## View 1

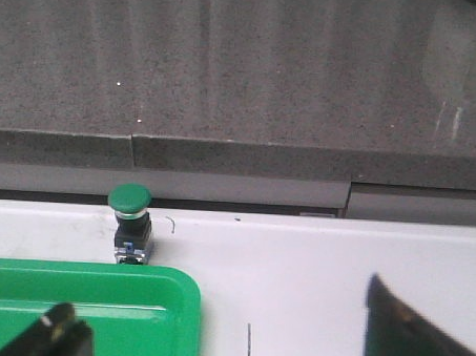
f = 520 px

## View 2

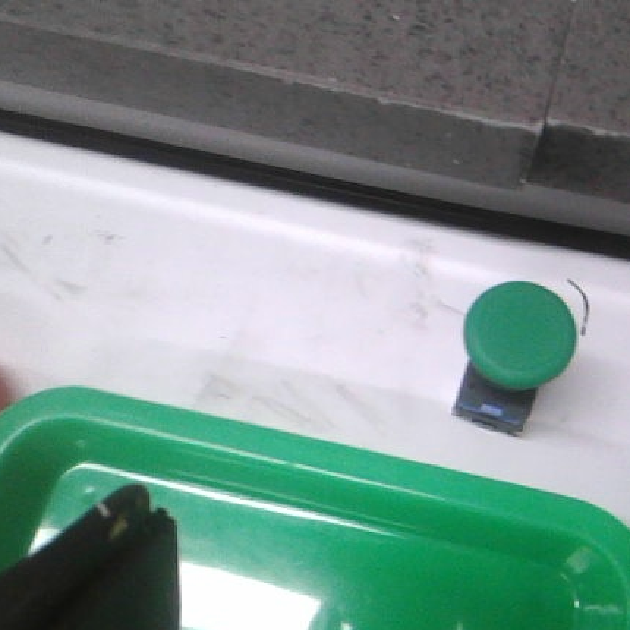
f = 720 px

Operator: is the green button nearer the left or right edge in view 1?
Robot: left
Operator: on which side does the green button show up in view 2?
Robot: right
